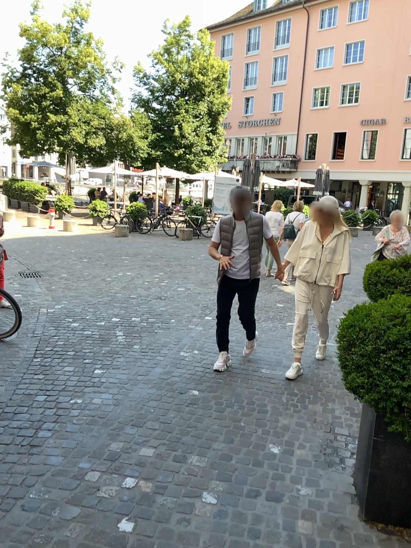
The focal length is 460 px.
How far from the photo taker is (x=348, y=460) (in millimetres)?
2904

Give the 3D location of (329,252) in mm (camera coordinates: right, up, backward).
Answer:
(1143, 184, -4234)

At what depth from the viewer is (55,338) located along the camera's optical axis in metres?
4.98

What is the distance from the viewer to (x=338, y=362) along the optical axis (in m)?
2.49

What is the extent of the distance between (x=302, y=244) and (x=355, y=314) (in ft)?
6.32

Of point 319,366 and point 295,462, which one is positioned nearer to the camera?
point 295,462

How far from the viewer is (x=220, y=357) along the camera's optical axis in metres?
4.29

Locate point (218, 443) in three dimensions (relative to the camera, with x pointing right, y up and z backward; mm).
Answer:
(80, -1138, -3043)

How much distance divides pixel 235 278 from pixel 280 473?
1.92 m

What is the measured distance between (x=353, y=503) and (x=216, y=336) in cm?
219

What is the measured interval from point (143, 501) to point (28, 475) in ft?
2.34

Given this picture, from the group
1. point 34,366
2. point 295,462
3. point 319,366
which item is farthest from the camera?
point 319,366

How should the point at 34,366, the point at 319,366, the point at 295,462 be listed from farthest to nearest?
the point at 319,366 → the point at 34,366 → the point at 295,462

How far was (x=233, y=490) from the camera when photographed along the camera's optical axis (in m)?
2.55

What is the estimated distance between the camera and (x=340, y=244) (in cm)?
423

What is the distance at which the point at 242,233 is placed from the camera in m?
4.20

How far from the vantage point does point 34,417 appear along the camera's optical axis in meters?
3.28

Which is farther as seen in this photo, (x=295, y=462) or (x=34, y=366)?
(x=34, y=366)

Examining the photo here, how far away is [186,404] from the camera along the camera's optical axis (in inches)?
142

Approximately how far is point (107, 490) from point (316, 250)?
2.75 metres

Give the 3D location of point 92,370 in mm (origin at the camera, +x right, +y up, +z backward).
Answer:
(-1050, -899, -4191)

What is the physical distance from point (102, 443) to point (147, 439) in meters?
0.29
